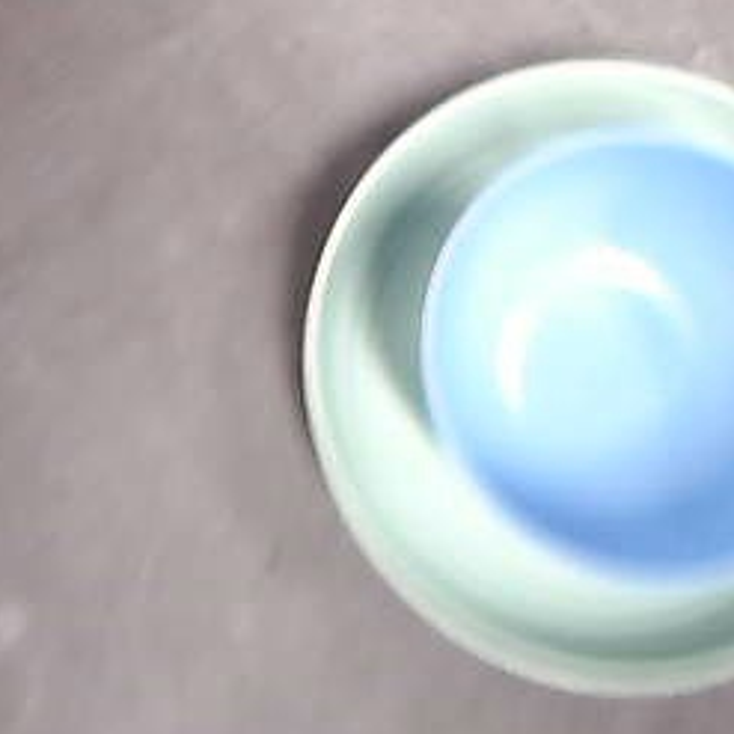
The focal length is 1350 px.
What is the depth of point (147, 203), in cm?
43.6
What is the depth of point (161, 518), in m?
0.415
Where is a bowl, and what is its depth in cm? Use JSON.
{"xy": [569, 616], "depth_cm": 41.4}
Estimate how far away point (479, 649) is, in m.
0.402
